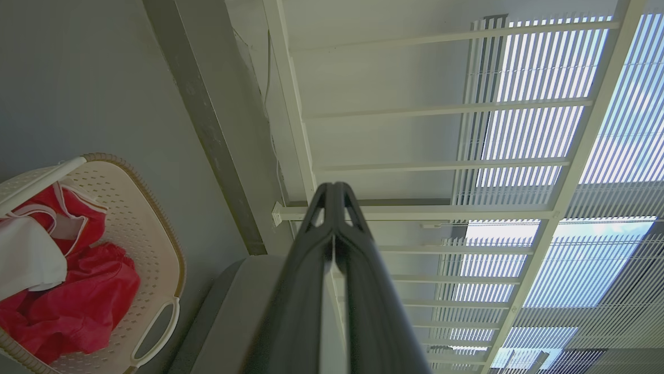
Operator: Checking: how far is the spot at x=64, y=256 from my camera right now?
Robot: 14.1 inches.
Operator: Checking: how far is the spot at x=54, y=195 from my camera right now?
Robot: 13.8 inches.
Operator: Checking: how far is the spot at x=237, y=206 from my camera right now?
Robot: 34.6 inches.
Operator: Checking: how far is the spot at x=397, y=38 from my camera right now?
Robot: 26.5 inches.
Operator: Checking: how far is the spot at x=611, y=341 from my camera right now?
Robot: 61.1 inches.
Operator: Checking: how far is the spot at x=390, y=199 from my camera right now?
Robot: 47.1 inches.
Operator: the camera and the spot at x=546, y=124 less than 80 inches apart? Answer yes or no.
Robot: Yes.
